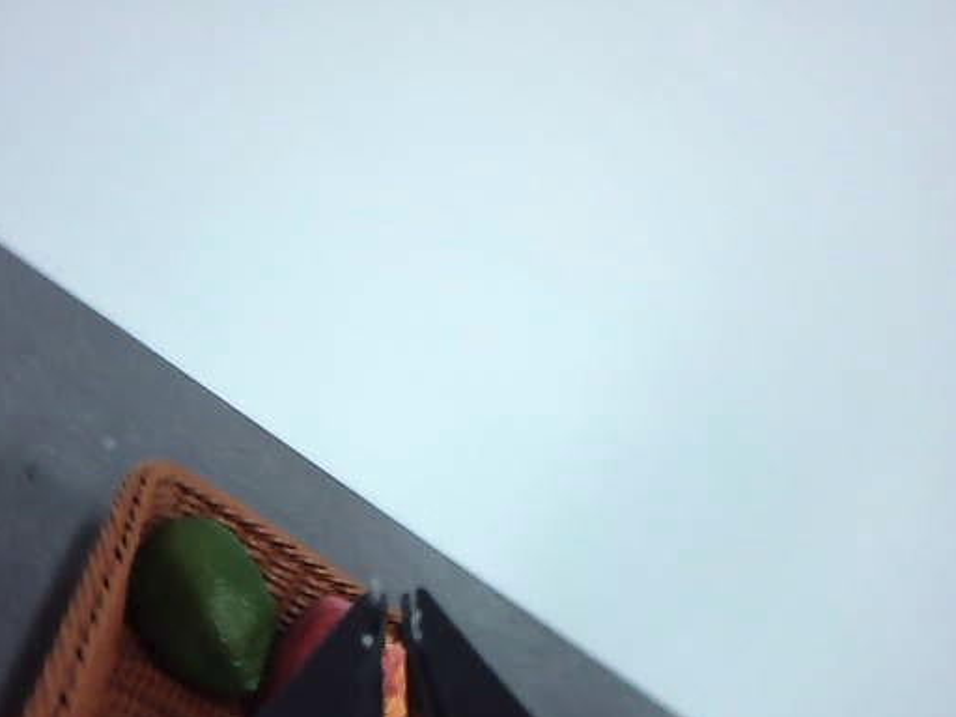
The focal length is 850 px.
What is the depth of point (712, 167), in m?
0.699
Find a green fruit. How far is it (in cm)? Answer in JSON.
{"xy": [202, 605], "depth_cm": 36.4}
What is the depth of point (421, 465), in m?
0.782
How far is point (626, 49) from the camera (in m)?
0.658
